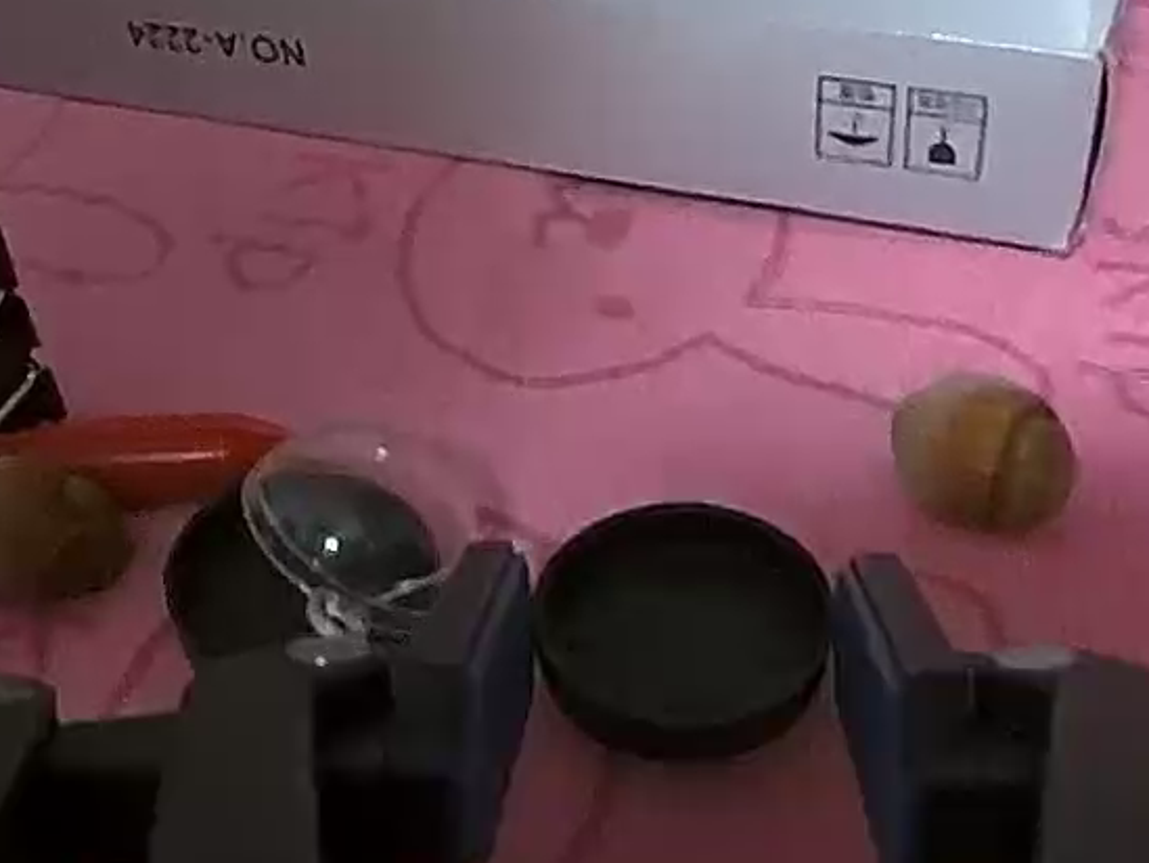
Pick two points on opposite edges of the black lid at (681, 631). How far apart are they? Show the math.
Real size ≈ 2.8 cm
Edge pixels: (681, 503), (681, 763)
Size in the image = 763 - 503 = 260 px
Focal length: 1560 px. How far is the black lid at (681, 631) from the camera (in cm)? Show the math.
Depth = focal length × real size / size in the image = 1560 × 2.8 / 260 = 16.8 cm
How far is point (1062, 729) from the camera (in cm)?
8.6
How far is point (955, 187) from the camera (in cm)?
24.4
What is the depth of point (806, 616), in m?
0.159
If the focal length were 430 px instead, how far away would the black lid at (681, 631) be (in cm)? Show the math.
Depth = focal length × real size / size in the image = 430 × 2.8 / 260 = 4.6 cm
